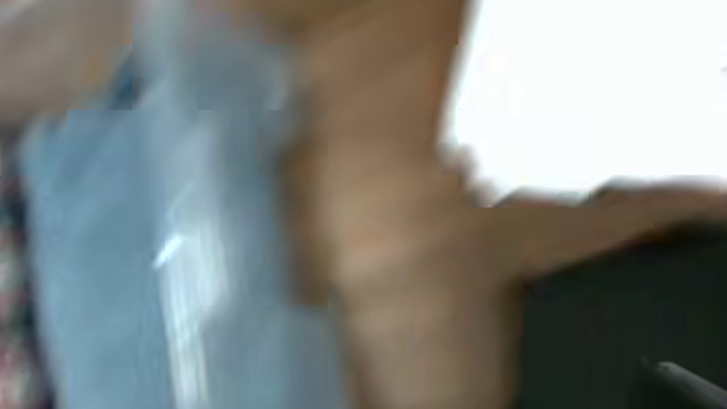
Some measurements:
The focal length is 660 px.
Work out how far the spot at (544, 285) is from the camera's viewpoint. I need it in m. 0.259
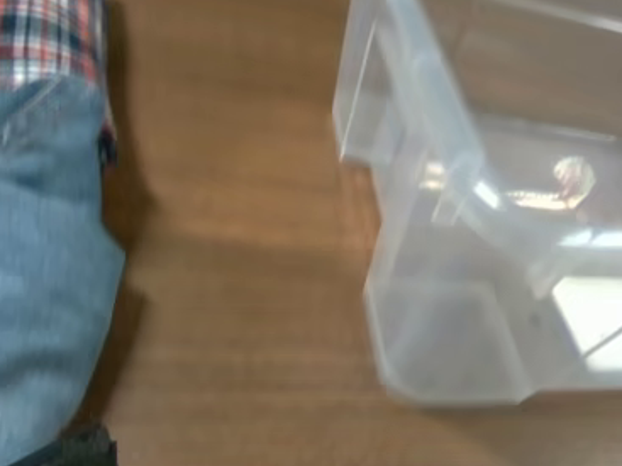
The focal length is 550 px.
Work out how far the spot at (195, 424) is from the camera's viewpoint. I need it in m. 0.227
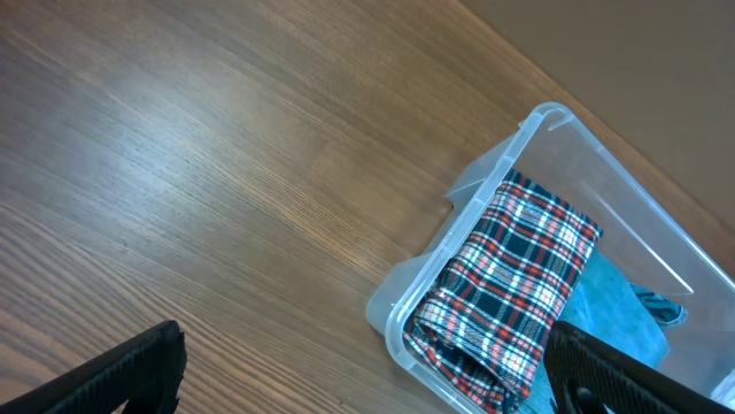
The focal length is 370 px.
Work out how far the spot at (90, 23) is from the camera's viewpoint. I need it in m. 0.365
